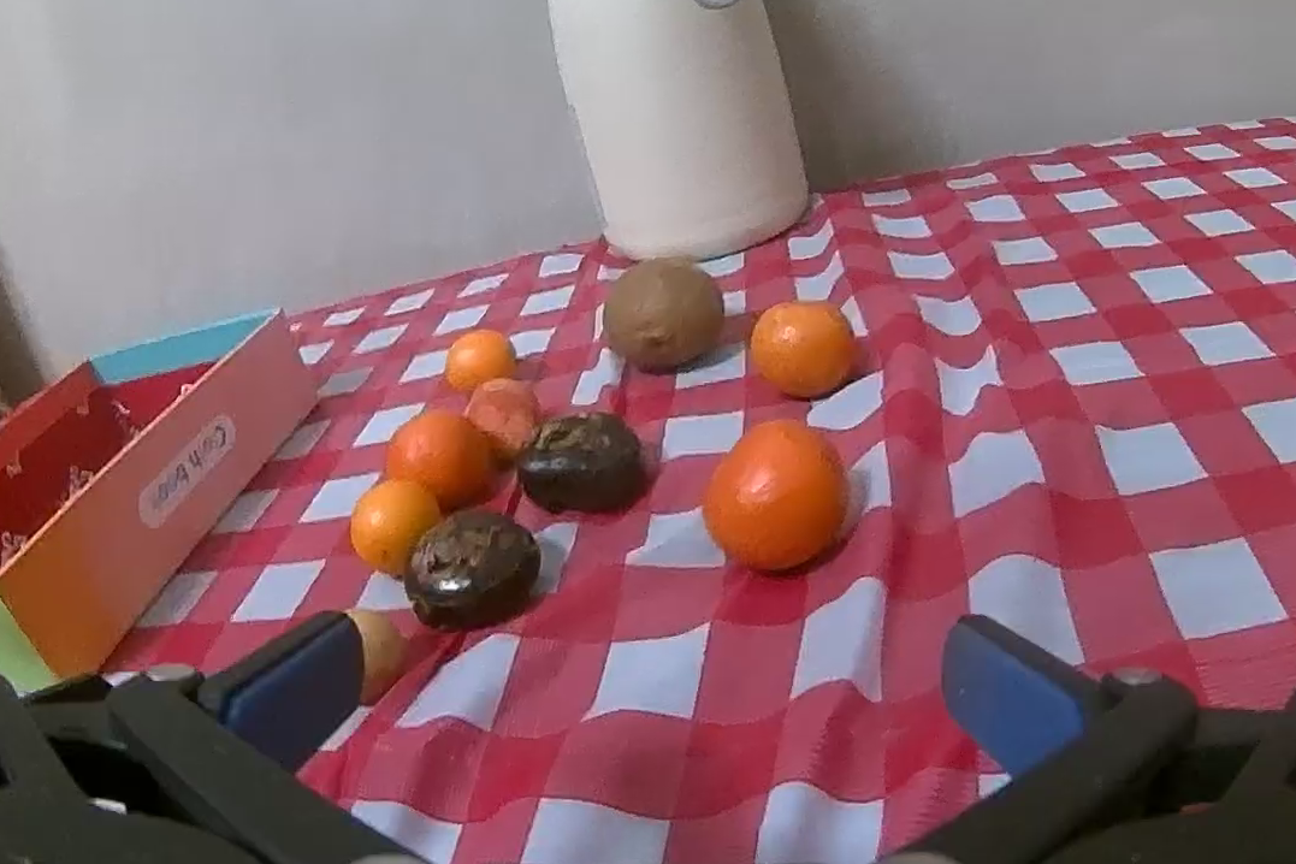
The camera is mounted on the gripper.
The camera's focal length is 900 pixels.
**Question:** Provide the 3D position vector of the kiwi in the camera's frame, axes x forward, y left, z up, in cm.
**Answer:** [36.3, -0.3, 3.9]

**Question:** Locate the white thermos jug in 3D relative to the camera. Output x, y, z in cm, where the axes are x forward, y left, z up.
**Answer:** [44.0, -0.9, 19.2]

